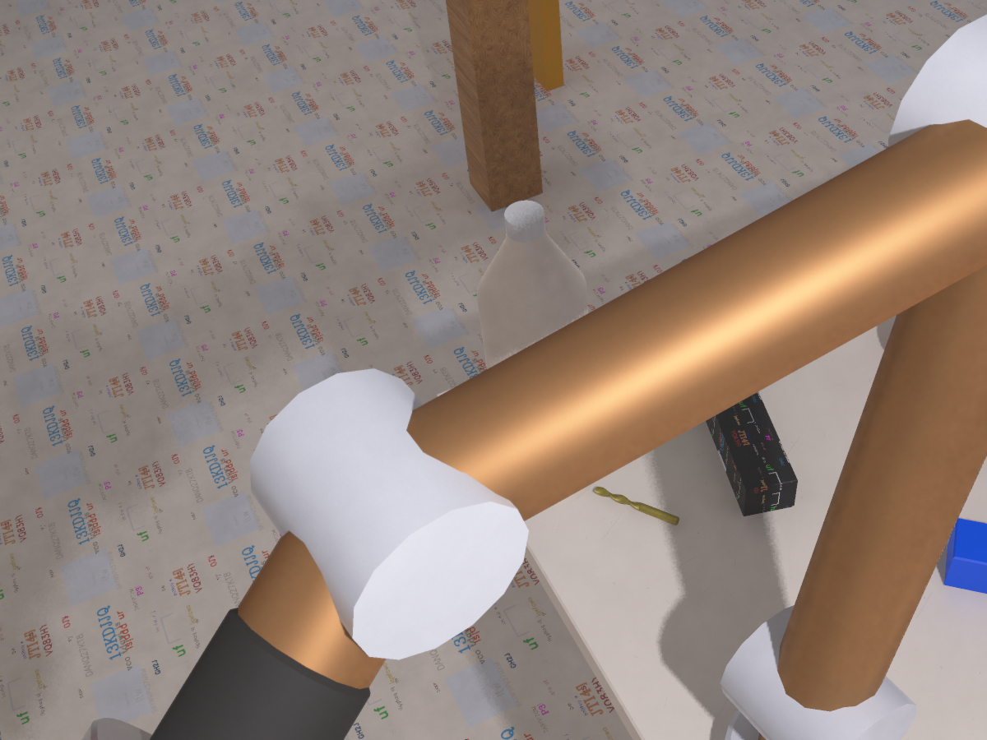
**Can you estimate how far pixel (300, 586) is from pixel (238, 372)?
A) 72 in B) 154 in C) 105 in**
A) 72 in

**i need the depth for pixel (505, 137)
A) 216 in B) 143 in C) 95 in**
C) 95 in

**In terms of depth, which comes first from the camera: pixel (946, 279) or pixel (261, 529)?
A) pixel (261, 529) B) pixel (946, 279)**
B) pixel (946, 279)

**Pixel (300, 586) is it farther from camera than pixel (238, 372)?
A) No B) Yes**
A) No

